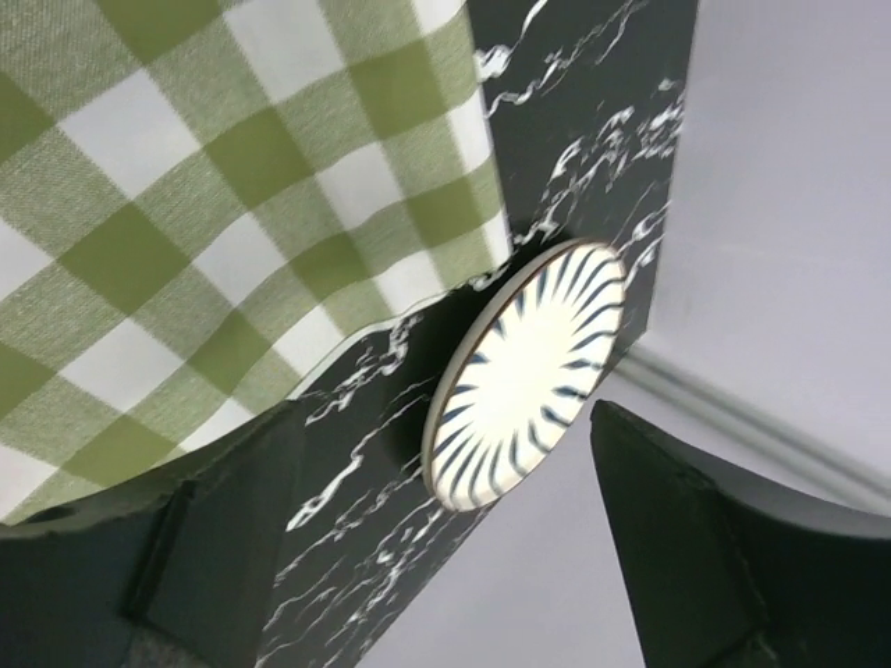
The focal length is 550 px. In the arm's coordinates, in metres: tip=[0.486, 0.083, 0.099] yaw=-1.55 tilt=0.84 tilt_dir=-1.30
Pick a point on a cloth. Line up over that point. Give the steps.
Cloth: pixel (242, 181)
Going straight down, the gripper lands at: (272, 293)
Offset right in the picture ≈ -0.001 m
Offset up in the picture ≈ 0.043 m
Picture right, in the arm's axes = (cos(yaw), sin(yaw)) = (cos(-1.55), sin(-1.55)) = (0.021, -1.000)
Picture up, in the arm's axes = (-sin(yaw), cos(yaw)) = (1.000, 0.021)
Move = offset right * picture right + offset up * picture up = -0.001 * (0.021, -1.000) + 0.043 * (1.000, 0.021) = (0.043, 0.002) m
Target = tip + move = (0.486, 0.083) + (0.043, 0.002) = (0.529, 0.085) m
Distance to move = sqrt(0.043^2 + 0.002^2) = 0.043 m
Lined up to begin with (within 0.02 m)? 0.043 >= 0.02, so no
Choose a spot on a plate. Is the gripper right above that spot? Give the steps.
Plate: pixel (524, 369)
Going straight down, the gripper lands at: (272, 293)
Offset right in the picture ≈ 0.158 m
Offset up in the picture ≈ -0.139 m
Picture right, in the arm's axes = (cos(yaw), sin(yaw)) = (cos(-1.55), sin(-1.55)) = (0.021, -1.000)
Picture up, in the arm's axes = (-sin(yaw), cos(yaw)) = (1.000, 0.021)
Move = offset right * picture right + offset up * picture up = 0.158 * (0.021, -1.000) + (-0.139) * (1.000, 0.021) = (-0.136, -0.161) m
Target = tip + move = (0.486, 0.083) + (-0.136, -0.161) = (0.350, -0.078) m
Distance to move = sqrt((-0.136)^2 + (-0.161)^2) = 0.211 m
Lined up (within 0.02 m)? 0.211 >= 0.02, so no
